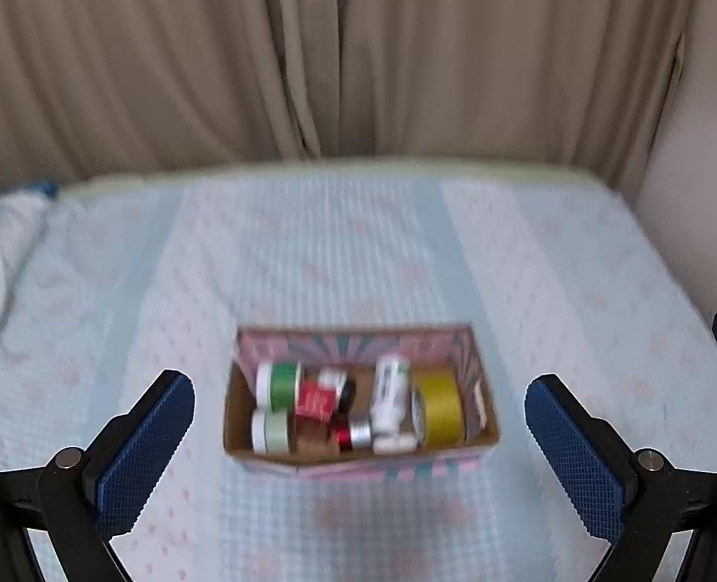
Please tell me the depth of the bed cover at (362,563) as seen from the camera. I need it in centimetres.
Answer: 41
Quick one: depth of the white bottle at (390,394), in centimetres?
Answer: 53
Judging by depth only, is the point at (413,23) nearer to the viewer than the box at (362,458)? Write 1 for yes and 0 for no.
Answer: 0
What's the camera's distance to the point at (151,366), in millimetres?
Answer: 577
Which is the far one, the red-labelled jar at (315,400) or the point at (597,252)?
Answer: point at (597,252)
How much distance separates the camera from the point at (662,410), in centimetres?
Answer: 53
